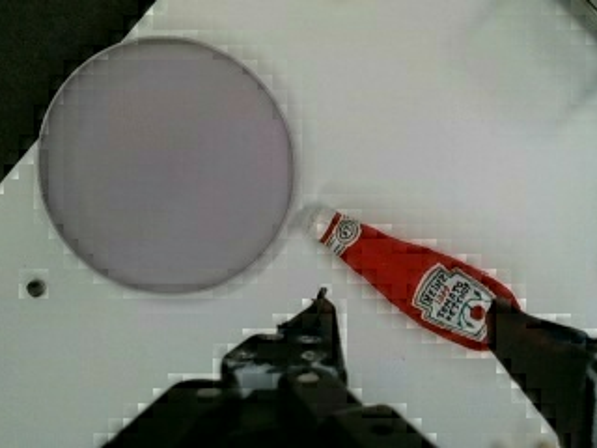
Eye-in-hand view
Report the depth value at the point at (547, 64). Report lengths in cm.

59.5 cm

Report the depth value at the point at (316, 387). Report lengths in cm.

10.8 cm

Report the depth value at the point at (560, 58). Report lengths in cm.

59.5 cm

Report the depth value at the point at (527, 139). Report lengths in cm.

59.4 cm

